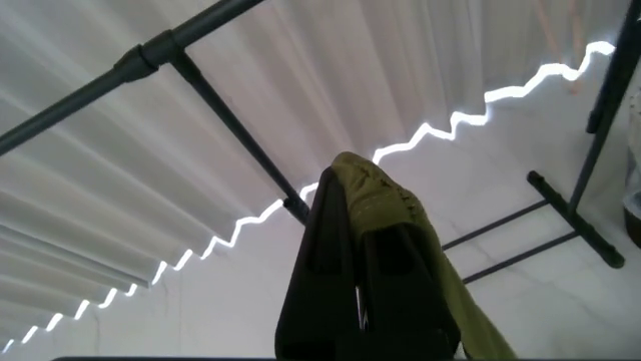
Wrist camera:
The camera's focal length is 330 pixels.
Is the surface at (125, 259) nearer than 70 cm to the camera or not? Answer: No.
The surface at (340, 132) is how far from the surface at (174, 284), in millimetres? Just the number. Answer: 1150
